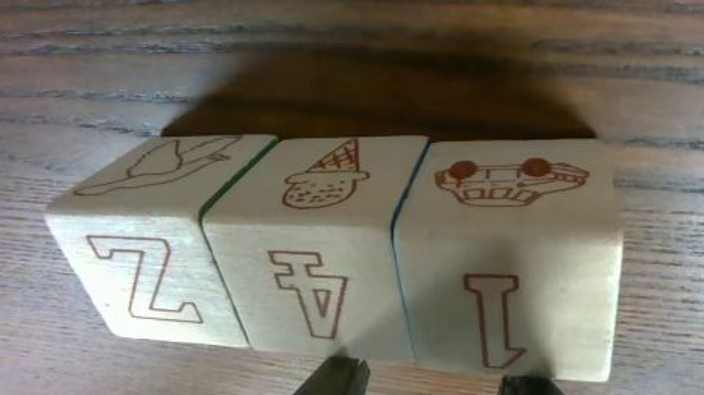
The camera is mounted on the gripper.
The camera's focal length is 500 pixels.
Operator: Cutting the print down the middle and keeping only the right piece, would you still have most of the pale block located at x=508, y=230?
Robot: yes
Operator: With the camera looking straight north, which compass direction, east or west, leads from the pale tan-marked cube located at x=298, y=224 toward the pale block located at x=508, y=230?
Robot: east
